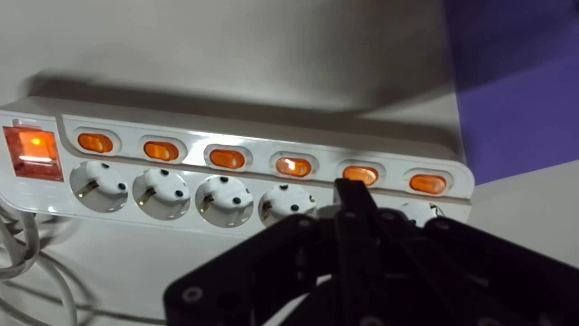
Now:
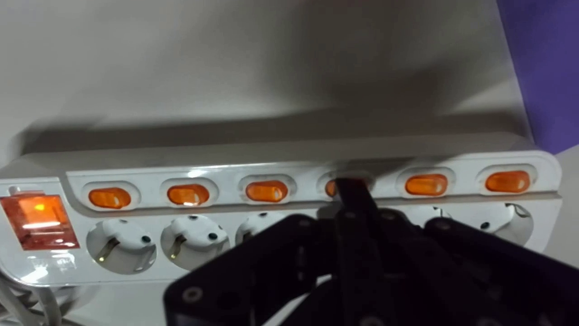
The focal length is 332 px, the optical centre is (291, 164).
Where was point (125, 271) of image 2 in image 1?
[99, 209]
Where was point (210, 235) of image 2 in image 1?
[176, 192]
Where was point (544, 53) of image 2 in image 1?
[479, 82]
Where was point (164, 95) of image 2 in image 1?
[156, 65]
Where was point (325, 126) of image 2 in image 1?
[290, 114]
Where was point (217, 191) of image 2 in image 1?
[186, 152]
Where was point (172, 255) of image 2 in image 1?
[140, 202]
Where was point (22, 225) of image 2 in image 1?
[18, 154]
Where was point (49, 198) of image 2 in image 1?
[45, 134]
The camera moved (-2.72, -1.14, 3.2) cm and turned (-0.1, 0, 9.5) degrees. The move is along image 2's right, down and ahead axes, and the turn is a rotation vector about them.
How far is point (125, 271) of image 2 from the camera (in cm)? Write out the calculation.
In image 1: (99, 209)
Lens distortion: small
Corrected for the turn = (99, 209) rotated by (0.1, 0, -9.5) degrees = (109, 239)
Disparity in y = 239 - 271 = -32 px
Pixels from centre = 239 - 164 = 75 px
Depth = (focal length * move down - pixels from centre * move ahead) / disparity = (332 * (-1.14) - 75 * 3.2) / (-32) = (-378.48 - 240) / (-32) = -618.48 / (-32) = 19.3 cm
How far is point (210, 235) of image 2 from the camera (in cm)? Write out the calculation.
In image 1: (176, 192)
Lens distortion: small
Corrected for the turn = (176, 192) rotated by (0.1, 0, -9.5) degrees = (182, 210)
Disparity in x = 182 - 210 = -28 px
Pixels from centre = 182 - 291 = -109 px
Depth = (focal length * move right - pixels from centre * move ahead) / disparity = (332 * (-2.72) - (-109) * 3.2) / (-28) = (-903.04 - (-348.8)) / (-28) = -554.24 / (-28) = 19.8 cm
